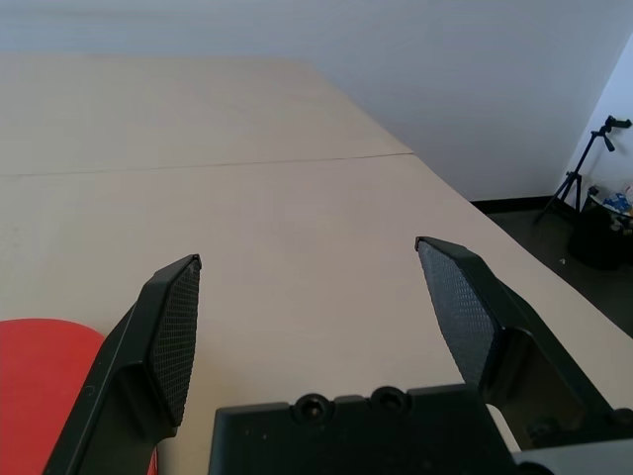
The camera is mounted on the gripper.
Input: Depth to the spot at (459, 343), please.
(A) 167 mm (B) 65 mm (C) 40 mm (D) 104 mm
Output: (D)
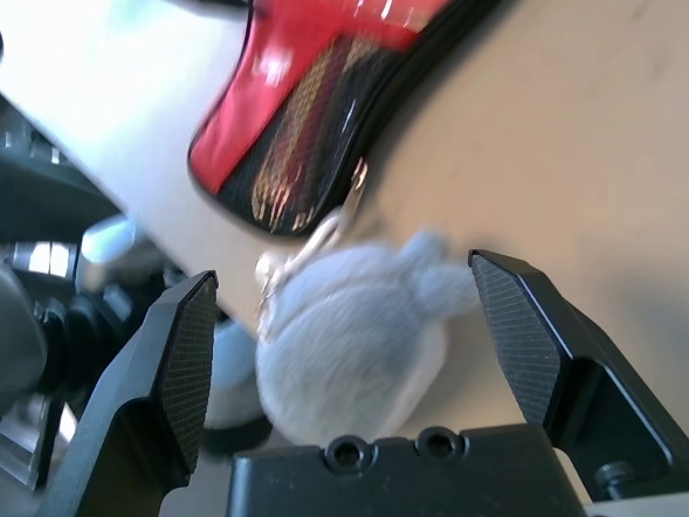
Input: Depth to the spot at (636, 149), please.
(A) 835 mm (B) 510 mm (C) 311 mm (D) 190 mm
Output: (D)
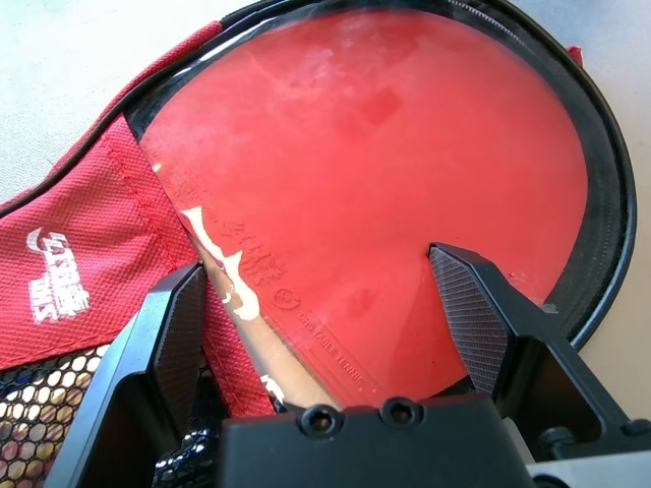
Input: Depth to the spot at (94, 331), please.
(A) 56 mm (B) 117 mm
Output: (B)
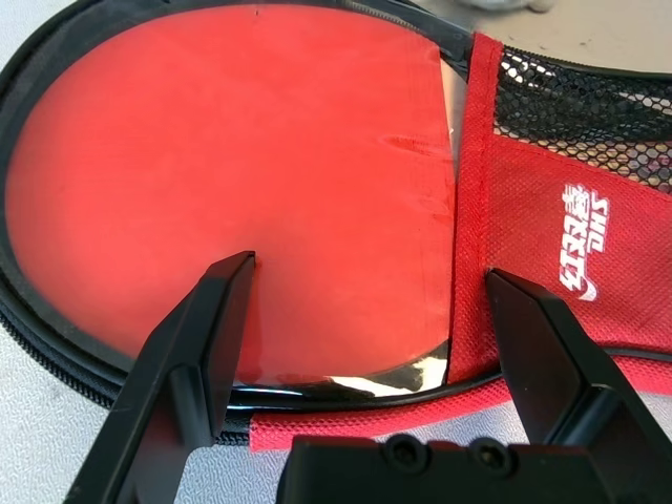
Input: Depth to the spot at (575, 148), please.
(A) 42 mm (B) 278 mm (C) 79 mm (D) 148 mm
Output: (D)
